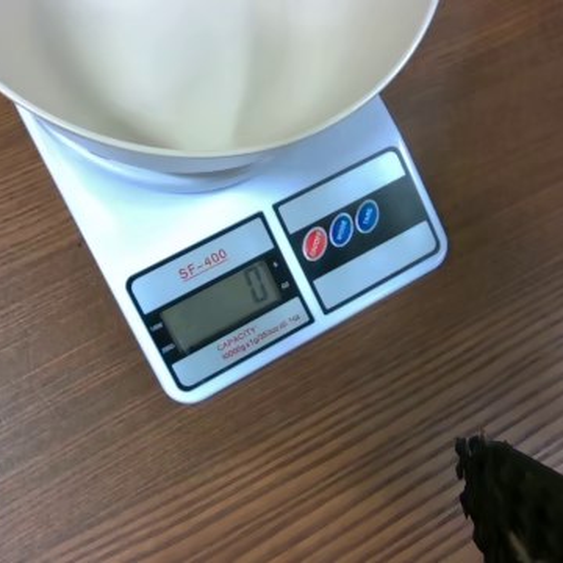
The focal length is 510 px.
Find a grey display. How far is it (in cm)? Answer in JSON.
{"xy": [243, 294], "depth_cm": 22.5}
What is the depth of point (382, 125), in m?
0.238
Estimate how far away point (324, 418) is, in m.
0.246
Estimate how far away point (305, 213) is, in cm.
23.0
